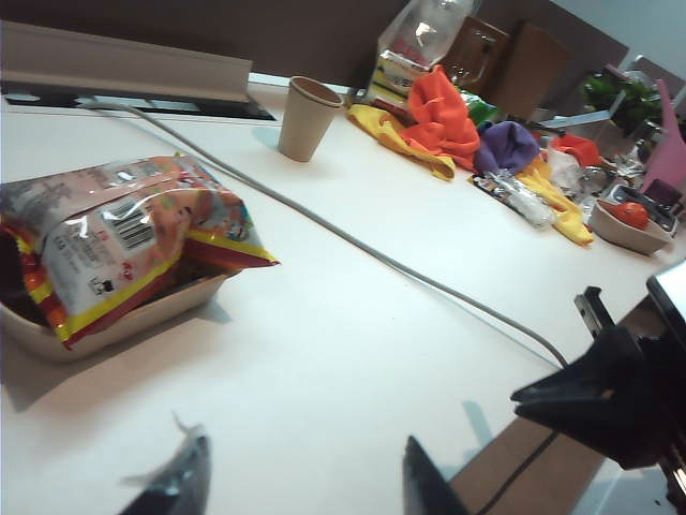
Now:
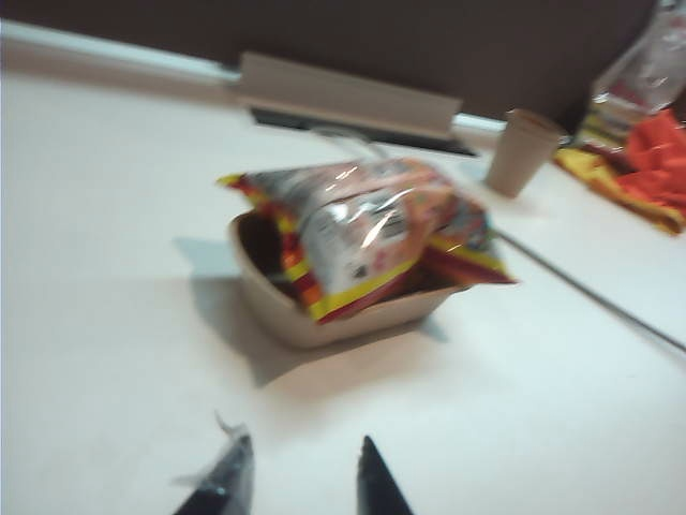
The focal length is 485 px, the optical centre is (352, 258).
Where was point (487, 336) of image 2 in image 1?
[269, 307]
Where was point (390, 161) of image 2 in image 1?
[137, 163]
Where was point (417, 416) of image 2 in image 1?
[194, 400]
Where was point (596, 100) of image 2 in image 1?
[382, 56]
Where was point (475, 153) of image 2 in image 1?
[272, 116]
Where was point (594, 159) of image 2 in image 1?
[382, 114]
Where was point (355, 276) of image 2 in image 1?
[99, 292]
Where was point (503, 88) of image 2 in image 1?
[293, 46]
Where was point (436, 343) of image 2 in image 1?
[218, 325]
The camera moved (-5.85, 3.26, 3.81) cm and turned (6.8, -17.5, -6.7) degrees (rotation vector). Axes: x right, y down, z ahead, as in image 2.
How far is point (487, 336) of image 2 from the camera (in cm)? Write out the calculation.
In image 1: (269, 307)
Lens distortion: small
Corrected for the turn = (269, 307) rotated by (-6.8, 17.5, 6.7) degrees = (409, 364)
Disparity in x = 409 - 487 = -78 px
Pixels from centre = 409 - 352 = 57 px
Depth = (focal length * move right - pixels from centre * move ahead) / disparity = (485 * (-5.85) - 57 * 3.81) / (-78) = (-2837.25 - 217.17) / (-78) = -3054.42 / (-78) = 39.2 cm
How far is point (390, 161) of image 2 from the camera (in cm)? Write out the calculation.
In image 1: (137, 163)
Lens distortion: small
Corrected for the turn = (137, 163) rotated by (-6.8, 17.5, 6.7) degrees = (307, 213)
Disparity in x = 307 - 390 = -83 px
Pixels from centre = 307 - 352 = -45 px
Depth = (focal length * move right - pixels from centre * move ahead) / disparity = (485 * (-5.85) - (-45) * 3.81) / (-83) = (-2837.25 - (-171.45)) / (-83) = -2665.8 / (-83) = 32.1 cm
